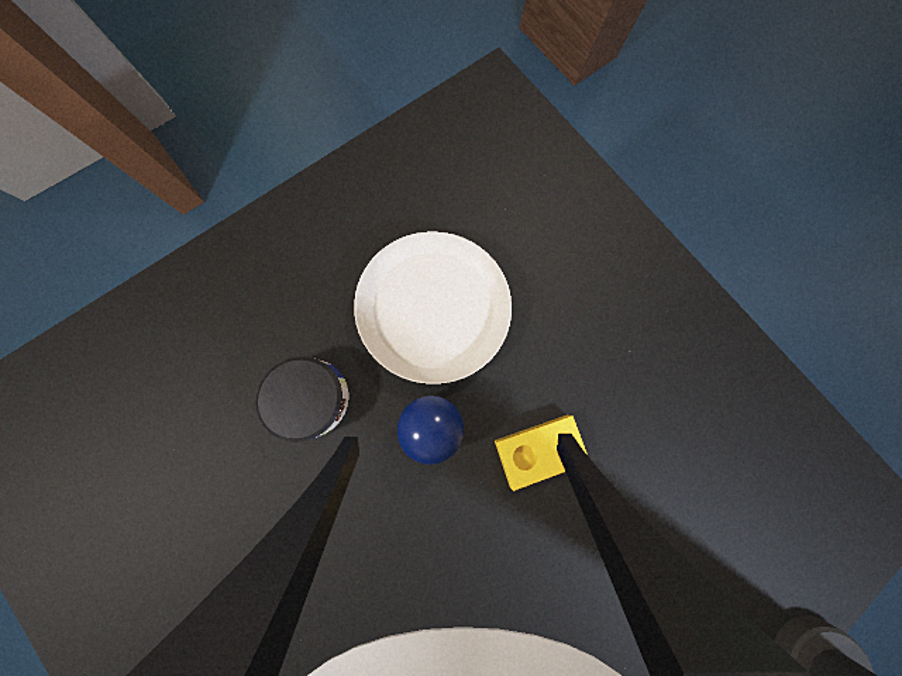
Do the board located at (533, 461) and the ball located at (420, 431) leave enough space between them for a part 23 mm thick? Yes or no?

yes

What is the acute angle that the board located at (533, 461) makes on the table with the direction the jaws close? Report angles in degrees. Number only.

17

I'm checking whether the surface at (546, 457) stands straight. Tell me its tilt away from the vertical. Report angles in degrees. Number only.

90

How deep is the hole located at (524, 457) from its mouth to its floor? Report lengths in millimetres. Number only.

11

